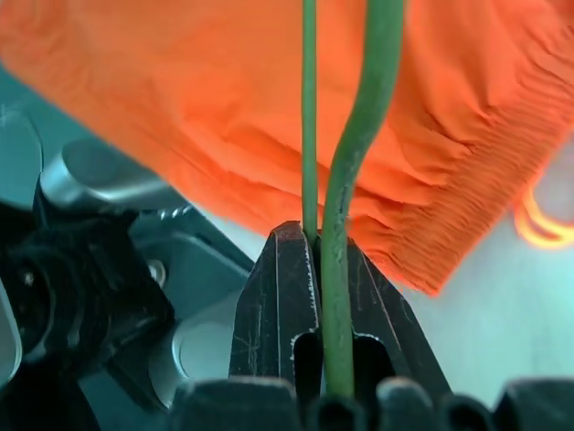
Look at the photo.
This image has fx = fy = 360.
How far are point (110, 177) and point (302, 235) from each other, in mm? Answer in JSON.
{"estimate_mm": 367}
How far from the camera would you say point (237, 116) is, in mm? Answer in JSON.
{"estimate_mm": 193}
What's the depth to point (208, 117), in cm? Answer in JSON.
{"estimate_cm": 19.4}
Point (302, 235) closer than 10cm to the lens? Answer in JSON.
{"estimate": true}
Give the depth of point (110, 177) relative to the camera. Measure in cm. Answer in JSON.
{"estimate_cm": 38.6}
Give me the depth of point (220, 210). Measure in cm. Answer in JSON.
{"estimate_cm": 18.7}
